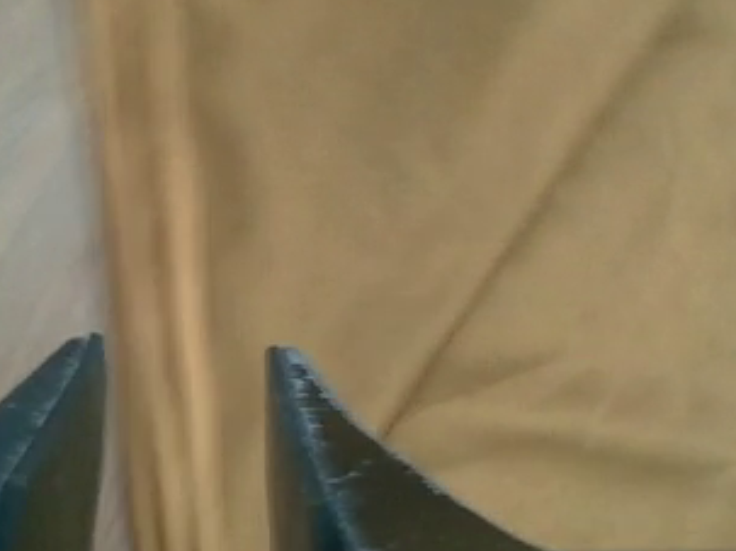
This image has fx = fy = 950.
Estimate the distance from the camera to the spot at 618,311. (in cm) Return JSON. -> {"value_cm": 31.1}
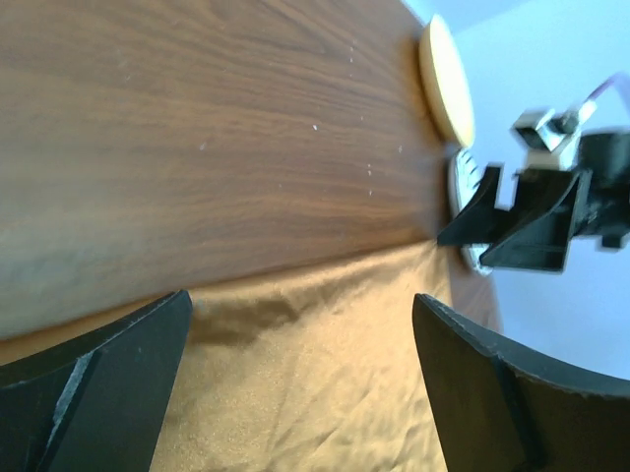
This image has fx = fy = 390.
Estimate the distance from the camera to the spot at 524,41. (in cm) Return JSON. -> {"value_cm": 68.0}
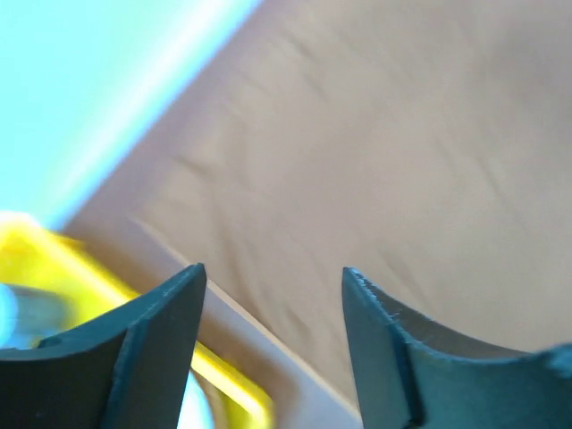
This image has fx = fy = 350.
Estimate the distance from the camera to the spot at 326,100. (in cm) Return JSON. -> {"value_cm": 39.1}
